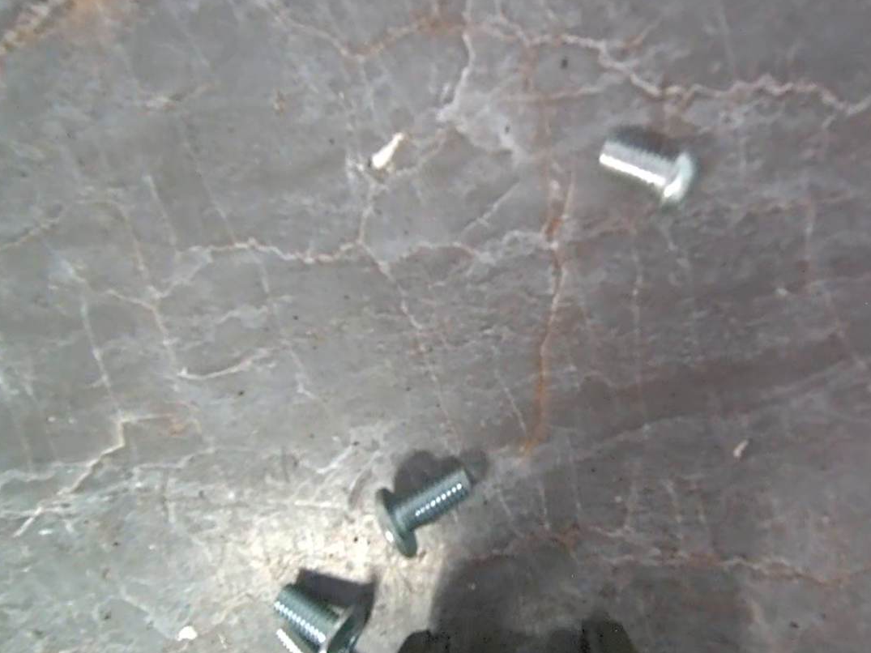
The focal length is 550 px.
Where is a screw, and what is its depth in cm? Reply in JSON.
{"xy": [668, 170], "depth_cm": 7.9}
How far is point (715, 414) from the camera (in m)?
0.09
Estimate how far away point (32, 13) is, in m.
0.09
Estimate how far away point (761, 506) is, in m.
0.09
